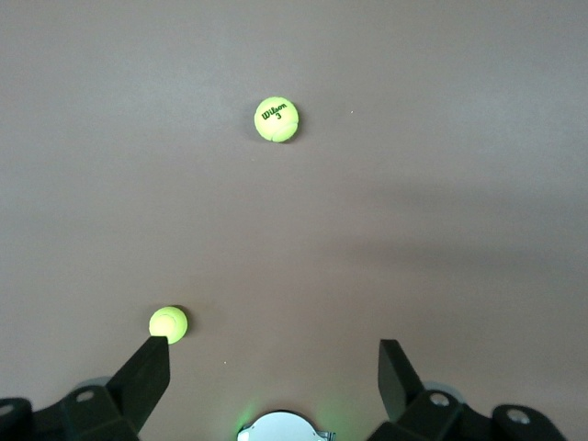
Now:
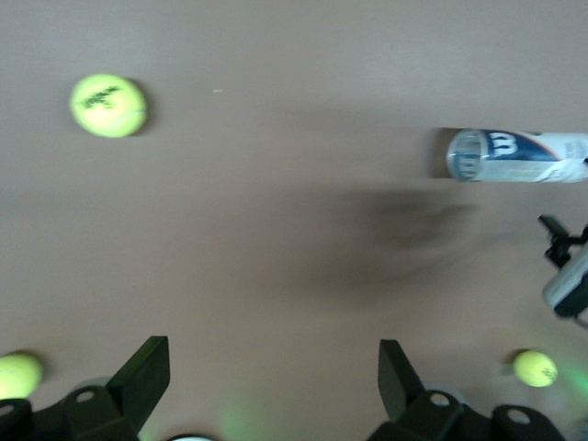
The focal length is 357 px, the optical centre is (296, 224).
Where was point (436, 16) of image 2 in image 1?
[542, 57]
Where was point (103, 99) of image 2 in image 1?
[277, 112]
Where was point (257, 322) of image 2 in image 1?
[360, 312]
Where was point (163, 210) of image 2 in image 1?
[298, 203]
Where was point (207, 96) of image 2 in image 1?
[344, 117]
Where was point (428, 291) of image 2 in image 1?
[527, 308]
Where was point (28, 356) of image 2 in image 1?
[180, 311]
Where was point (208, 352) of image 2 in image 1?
[314, 333]
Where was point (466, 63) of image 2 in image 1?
[570, 95]
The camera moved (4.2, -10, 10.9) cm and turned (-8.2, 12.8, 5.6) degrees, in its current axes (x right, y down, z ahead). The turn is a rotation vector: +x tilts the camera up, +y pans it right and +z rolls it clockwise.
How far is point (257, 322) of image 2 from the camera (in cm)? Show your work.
Same point in image 1: (360, 312)
Lens distortion: small
With the camera's turn undone = (360, 312) rotated by (8.2, -12.8, -5.6) degrees = (284, 256)
Shift in y = 256 - 322 = -66 px
Pixels from centre = 256 - 224 = 32 px
Depth = (focal length * move down - pixels from centre * move ahead) / shift = (357 * (-10) - 32 * 10.9) / (-66) = (-3570 - 348.8) / (-66) = -3918.8 / (-66) = 59.4 cm
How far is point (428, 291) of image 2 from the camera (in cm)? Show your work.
Same point in image 1: (527, 308)
Lens distortion: small
With the camera's turn undone = (527, 308) rotated by (8.2, -12.8, -5.6) degrees = (427, 233)
Shift in y = 233 - 291 = -58 px
Pixels from centre = 233 - 224 = 9 px
Depth = (focal length * move down - pixels from centre * move ahead) / shift = (357 * (-10) - 9 * 10.9) / (-58) = (-3570 - 98.1) / (-58) = -3668.1 / (-58) = 63.2 cm
